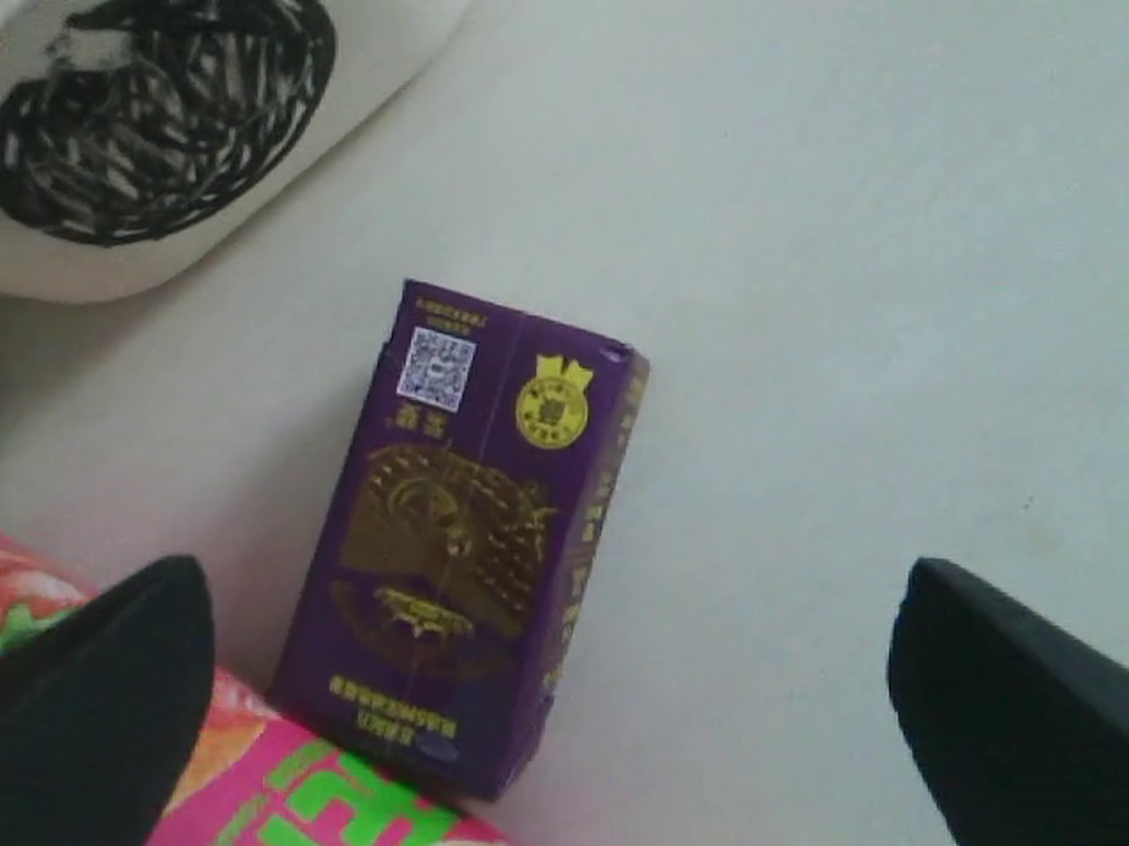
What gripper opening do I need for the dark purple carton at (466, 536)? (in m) 0.052 m
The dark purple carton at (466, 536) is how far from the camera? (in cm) 15.9 cm
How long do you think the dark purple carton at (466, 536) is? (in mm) 85 mm
